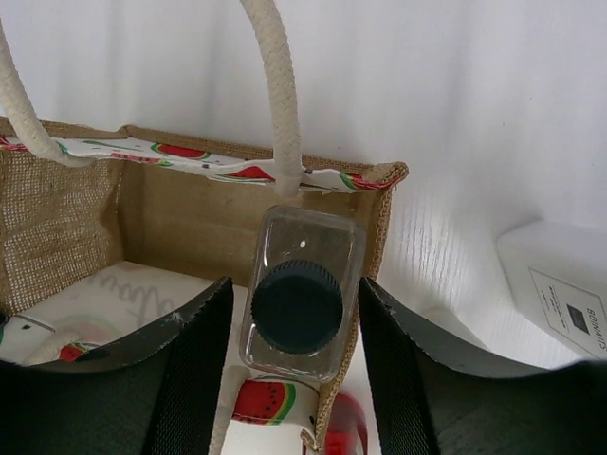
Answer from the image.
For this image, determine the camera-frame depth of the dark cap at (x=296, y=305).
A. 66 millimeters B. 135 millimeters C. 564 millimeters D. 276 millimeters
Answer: B
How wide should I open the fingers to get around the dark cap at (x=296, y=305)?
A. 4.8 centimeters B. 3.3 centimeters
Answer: B
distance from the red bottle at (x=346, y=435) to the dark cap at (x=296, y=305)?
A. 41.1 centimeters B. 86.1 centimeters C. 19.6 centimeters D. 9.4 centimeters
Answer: C
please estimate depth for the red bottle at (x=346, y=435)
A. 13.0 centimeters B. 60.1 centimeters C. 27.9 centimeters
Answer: C
